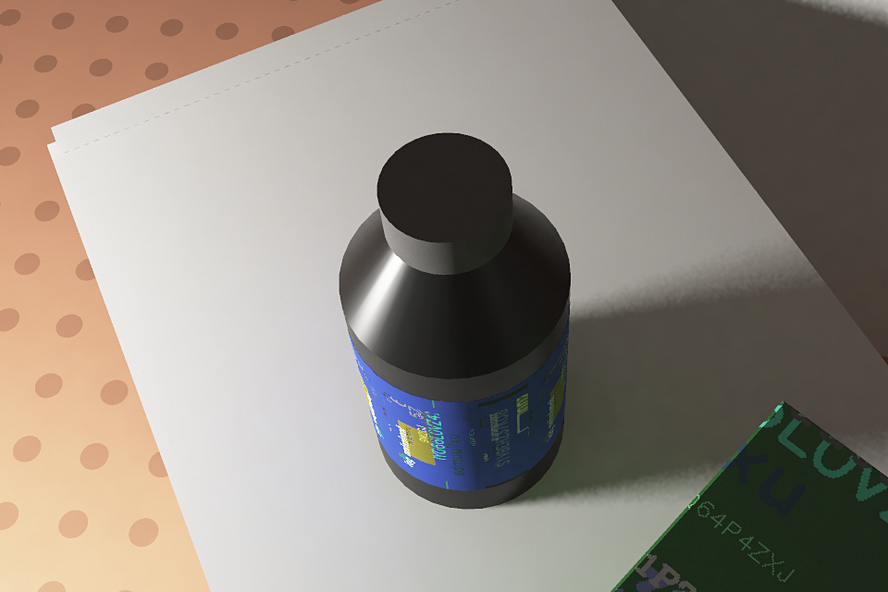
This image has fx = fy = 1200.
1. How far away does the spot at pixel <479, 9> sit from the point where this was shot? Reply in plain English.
45.8 centimeters, roughly.
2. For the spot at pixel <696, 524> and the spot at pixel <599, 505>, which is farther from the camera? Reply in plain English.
I think the spot at pixel <599, 505>.
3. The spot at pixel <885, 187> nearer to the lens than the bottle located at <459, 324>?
no
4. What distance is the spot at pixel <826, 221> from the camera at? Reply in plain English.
Maybe 59.0 centimeters.
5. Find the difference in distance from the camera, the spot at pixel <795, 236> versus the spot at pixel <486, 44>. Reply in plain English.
15.7 centimeters.
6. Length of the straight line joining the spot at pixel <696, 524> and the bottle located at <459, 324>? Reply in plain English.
Looks like 6.9 centimeters.
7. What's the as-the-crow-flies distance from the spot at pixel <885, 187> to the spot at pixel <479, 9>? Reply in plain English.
~22.4 centimeters
